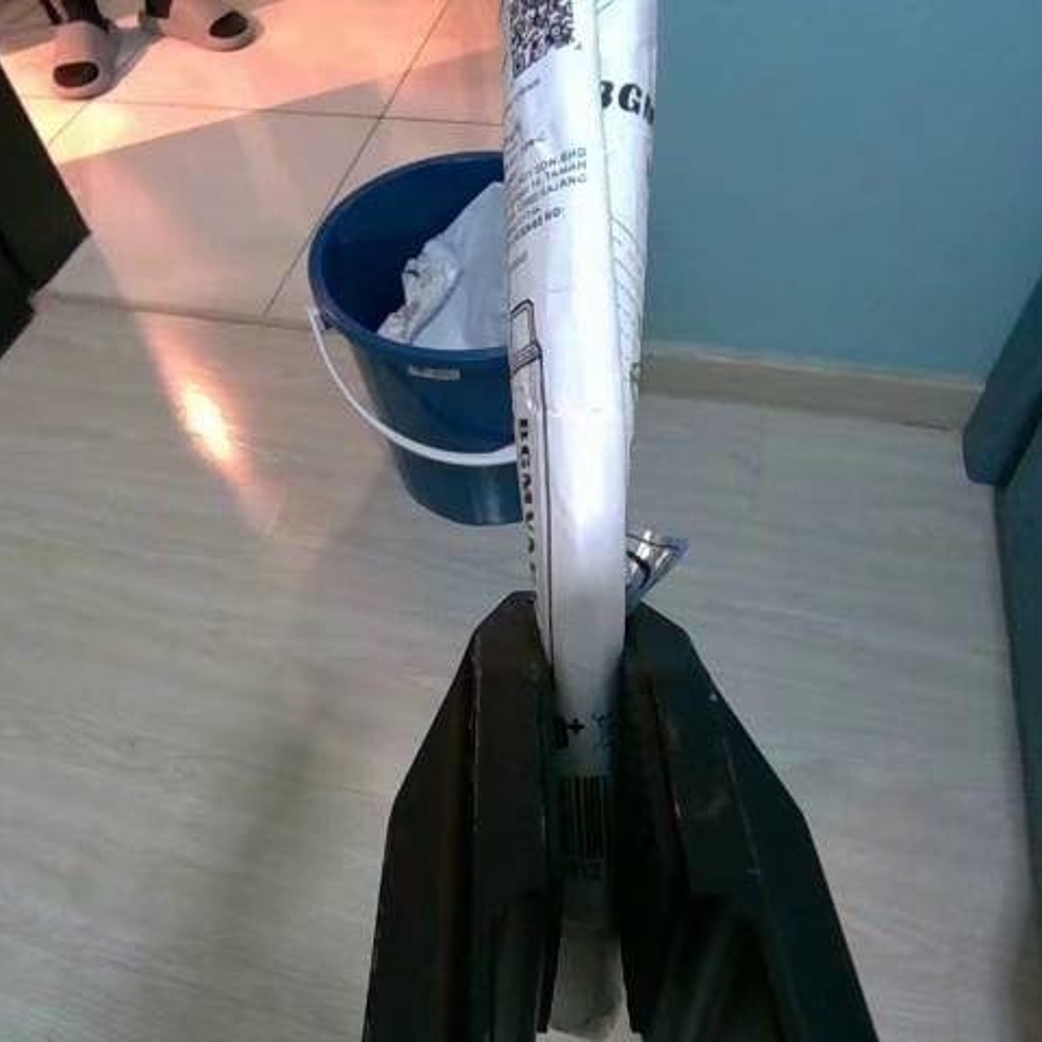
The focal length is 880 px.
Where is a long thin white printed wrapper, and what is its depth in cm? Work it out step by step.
Pixel: (565, 352)
Opposite edges: (517, 438), (623, 432)
Size in the image = √((623 - 517)² + (438 - 432)²) = 106 px
Physical size ≈ 1.1 cm
Distance = focal length × physical size / size in the image = 880 × 1.1 / 106 = 9.1 cm
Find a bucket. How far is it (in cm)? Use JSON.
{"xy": [441, 402], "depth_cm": 74.6}
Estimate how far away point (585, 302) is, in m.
0.085
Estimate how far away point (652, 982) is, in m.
0.071
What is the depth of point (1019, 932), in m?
0.671
